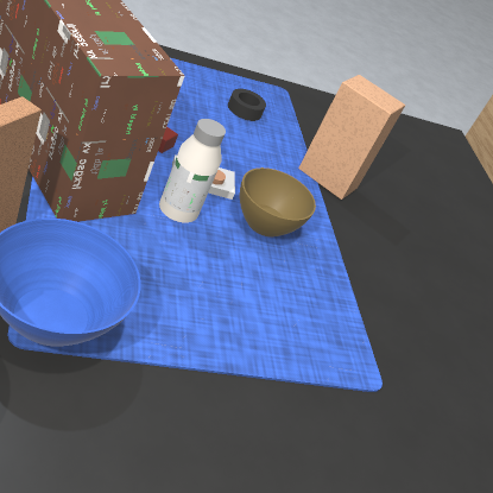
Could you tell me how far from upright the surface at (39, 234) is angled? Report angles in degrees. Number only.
23
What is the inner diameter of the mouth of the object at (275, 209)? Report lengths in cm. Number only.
8
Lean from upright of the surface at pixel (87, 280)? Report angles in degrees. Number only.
36
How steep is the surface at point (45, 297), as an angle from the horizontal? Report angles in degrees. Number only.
0
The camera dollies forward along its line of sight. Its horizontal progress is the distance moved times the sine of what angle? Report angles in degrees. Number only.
52
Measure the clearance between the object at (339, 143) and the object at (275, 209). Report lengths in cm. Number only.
10
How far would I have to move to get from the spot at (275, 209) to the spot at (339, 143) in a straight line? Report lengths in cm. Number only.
13
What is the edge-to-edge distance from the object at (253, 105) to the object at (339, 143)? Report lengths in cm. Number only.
10
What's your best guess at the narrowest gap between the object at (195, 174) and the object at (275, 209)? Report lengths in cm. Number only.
4
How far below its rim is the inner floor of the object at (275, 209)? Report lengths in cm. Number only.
4
